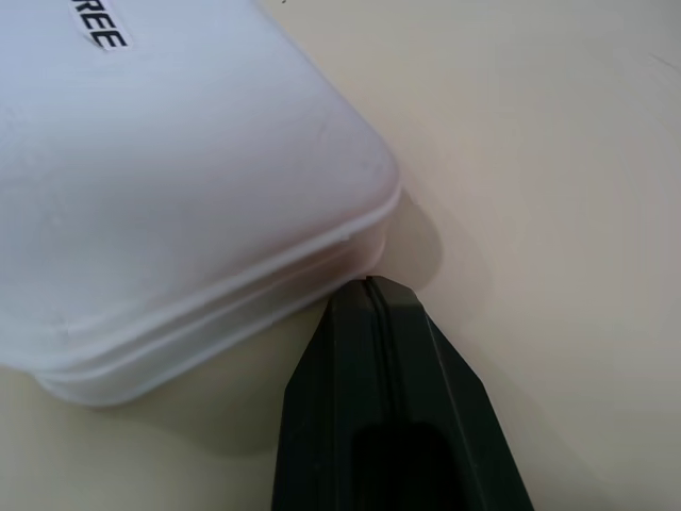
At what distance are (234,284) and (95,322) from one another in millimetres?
22

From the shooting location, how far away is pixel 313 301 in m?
0.087

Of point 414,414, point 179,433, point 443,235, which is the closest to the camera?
point 414,414

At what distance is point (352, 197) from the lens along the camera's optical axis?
8.1 centimetres

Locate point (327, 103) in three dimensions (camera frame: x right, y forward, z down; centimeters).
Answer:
(-0.2, 9.5, -3.4)

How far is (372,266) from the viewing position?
9.9cm

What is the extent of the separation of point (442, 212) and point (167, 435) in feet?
0.275

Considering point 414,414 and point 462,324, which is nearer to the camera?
point 414,414

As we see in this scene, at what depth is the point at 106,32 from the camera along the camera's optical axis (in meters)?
0.098

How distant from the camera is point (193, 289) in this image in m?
0.069

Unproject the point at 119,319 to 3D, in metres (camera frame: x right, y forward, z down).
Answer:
(-0.034, 0.065, 0.010)

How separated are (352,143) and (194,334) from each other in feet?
0.162

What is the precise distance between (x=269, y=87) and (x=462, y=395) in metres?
0.076

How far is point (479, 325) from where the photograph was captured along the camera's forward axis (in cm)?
9.8

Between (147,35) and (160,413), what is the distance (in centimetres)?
8.6

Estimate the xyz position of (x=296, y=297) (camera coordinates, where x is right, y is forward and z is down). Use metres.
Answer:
(-0.008, 0.083, 0.008)

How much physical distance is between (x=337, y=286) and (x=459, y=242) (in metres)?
0.040

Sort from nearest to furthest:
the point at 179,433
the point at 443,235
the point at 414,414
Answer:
the point at 414,414
the point at 179,433
the point at 443,235

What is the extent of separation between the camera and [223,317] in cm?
7.5

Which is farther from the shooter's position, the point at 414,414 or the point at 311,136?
the point at 311,136

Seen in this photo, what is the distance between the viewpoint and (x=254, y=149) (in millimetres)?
85

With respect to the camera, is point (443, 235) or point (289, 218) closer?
point (289, 218)

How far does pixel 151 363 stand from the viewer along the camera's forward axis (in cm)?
7.2
